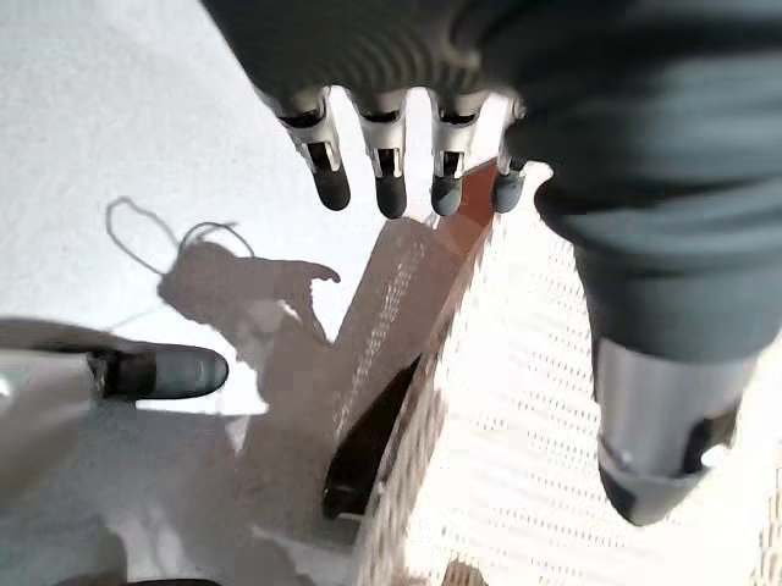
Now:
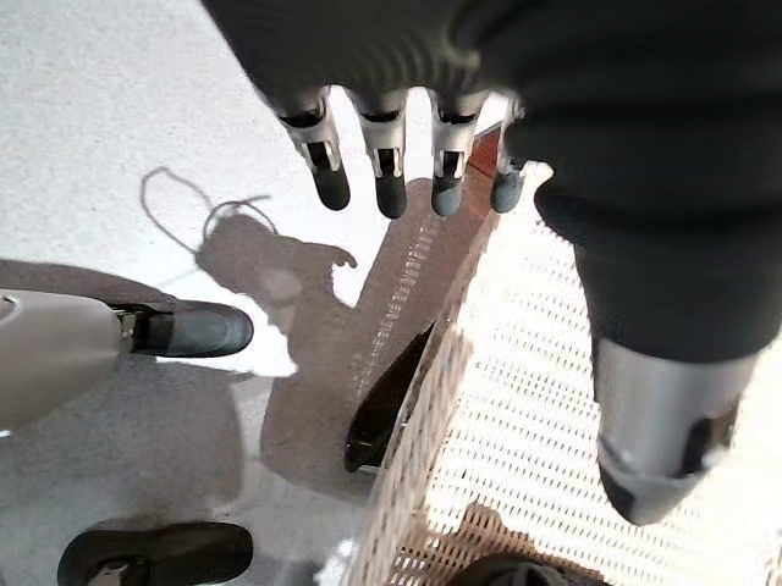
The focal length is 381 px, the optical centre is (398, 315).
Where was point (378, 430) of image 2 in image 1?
[359, 472]
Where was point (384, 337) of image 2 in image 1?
[363, 374]
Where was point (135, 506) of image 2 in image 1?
[97, 562]
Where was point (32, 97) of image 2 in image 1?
[4, 134]
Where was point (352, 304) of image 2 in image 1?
[333, 342]
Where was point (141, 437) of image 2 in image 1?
[105, 488]
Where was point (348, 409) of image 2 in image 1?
[327, 451]
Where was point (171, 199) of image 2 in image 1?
[147, 237]
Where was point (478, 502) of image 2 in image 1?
[464, 565]
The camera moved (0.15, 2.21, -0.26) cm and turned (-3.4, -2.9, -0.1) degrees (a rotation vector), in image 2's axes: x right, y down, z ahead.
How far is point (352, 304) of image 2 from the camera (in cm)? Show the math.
Same point in image 1: (333, 342)
Lens distortion: small
Without the rotation = (333, 342) rotated by (3.4, 2.9, 0.1) degrees = (353, 319)
Disparity in y = 319 - 304 = 15 px
Pixels from centre = 319 - 315 = 4 px
Depth = (focal length × move down - pixels from centre × move ahead) / disparity = (381 × 2.21 - 4 × (-0.26)) / 15 = (842.01 - (-1.04)) / 15 = 843.05 / 15 = 56.2 cm
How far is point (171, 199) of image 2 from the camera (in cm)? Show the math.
Same point in image 1: (147, 237)
Lens distortion: small
Without the rotation = (147, 237) rotated by (3.4, 2.9, 0.1) degrees = (171, 216)
Disparity in y = 216 - 199 = 17 px
Pixels from centre = 216 - 315 = -99 px
Depth = (focal length × move down - pixels from centre × move ahead) / disparity = (381 × 2.21 - (-99) × (-0.26)) / 17 = (842.01 - 25.74) / 17 = 816.27 / 17 = 48.0 cm
